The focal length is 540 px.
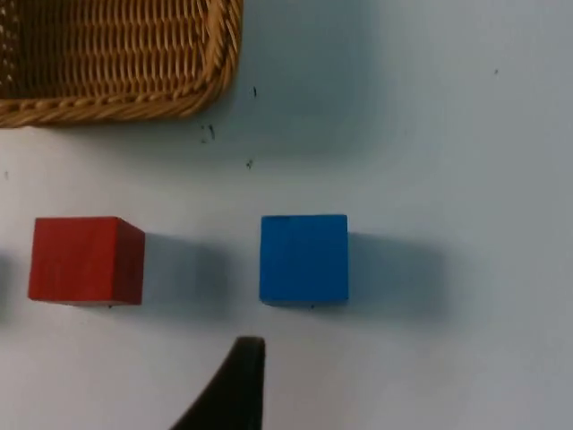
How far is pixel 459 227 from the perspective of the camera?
35.1cm

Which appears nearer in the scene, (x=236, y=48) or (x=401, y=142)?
(x=236, y=48)

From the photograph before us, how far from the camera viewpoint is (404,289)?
34.6 cm

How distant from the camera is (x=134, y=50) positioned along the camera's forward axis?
383mm

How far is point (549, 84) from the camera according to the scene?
365 mm

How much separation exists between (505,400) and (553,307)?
6.4 cm

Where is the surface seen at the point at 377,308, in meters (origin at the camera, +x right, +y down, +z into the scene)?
(0.058, 0.049, 0.345)

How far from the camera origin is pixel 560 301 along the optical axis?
0.336 m

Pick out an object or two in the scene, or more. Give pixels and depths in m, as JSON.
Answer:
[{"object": "red cube", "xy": [86, 260], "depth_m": 0.314}, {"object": "blue cube", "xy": [303, 258], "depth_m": 0.303}]

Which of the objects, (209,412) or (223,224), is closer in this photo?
(209,412)

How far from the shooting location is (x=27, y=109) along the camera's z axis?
1.041 ft

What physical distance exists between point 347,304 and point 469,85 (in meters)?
0.169

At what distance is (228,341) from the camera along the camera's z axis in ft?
1.143

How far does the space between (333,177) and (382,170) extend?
0.033m

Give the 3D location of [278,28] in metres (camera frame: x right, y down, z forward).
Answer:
(-0.005, -0.144, 0.390)

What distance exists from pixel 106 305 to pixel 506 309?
247mm

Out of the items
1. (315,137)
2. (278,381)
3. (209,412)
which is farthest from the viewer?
(315,137)

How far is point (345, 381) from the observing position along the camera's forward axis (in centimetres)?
33.8
